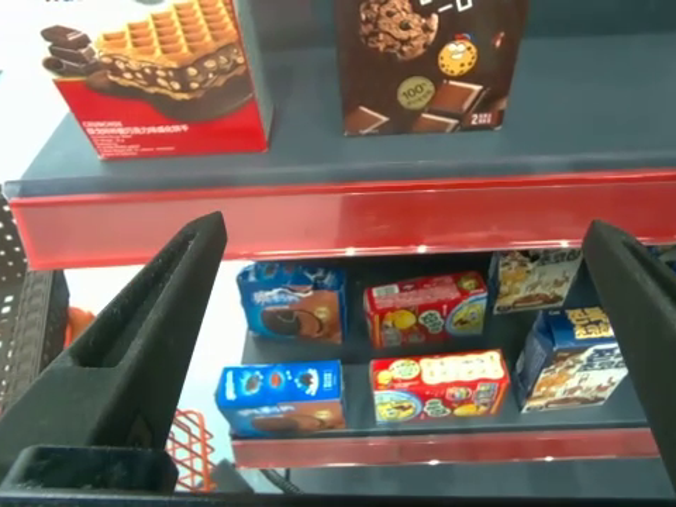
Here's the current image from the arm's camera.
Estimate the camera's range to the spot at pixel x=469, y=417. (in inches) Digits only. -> 21
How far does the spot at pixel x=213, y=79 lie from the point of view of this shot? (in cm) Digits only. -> 23
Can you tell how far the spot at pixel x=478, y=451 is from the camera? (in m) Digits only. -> 0.54
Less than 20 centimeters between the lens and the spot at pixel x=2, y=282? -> no
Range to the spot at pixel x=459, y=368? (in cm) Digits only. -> 50
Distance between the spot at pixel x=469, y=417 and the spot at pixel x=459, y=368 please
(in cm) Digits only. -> 8
